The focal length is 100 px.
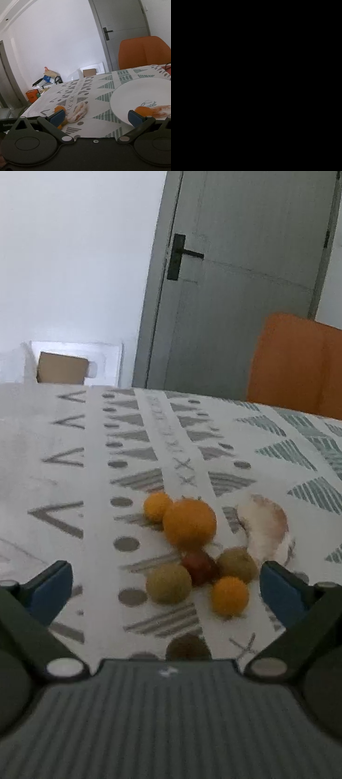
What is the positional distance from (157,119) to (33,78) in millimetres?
2597

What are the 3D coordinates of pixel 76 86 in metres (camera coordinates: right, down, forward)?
(-0.047, 0.006, 0.508)

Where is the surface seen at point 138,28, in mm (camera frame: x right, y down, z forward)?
(858, -965, 1263)

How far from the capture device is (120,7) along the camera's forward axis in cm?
117.1

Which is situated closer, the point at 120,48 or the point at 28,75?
the point at 120,48

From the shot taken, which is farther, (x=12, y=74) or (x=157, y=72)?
(x=12, y=74)

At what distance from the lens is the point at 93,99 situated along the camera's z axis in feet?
1.119

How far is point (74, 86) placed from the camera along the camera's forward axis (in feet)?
1.693

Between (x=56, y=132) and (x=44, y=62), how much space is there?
2.186 m

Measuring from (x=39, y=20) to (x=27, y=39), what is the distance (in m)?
0.561

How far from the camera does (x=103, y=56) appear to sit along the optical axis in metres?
1.650

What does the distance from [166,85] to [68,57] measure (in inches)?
69.99

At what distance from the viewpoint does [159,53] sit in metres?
0.578

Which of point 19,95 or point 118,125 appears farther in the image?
point 19,95

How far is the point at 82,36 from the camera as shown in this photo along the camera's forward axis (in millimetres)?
1580

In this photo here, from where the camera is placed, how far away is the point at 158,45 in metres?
0.571

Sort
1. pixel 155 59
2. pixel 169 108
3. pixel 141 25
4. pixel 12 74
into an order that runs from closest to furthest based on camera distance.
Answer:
pixel 169 108 < pixel 155 59 < pixel 141 25 < pixel 12 74

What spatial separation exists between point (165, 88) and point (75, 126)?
283mm

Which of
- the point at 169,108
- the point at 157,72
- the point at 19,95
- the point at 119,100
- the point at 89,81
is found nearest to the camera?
the point at 169,108

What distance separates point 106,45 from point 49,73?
1.245 meters

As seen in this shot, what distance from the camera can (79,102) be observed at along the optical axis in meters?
0.358

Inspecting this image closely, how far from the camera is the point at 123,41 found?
683 mm

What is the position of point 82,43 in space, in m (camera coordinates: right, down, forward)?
(-0.061, -0.746, 1.634)
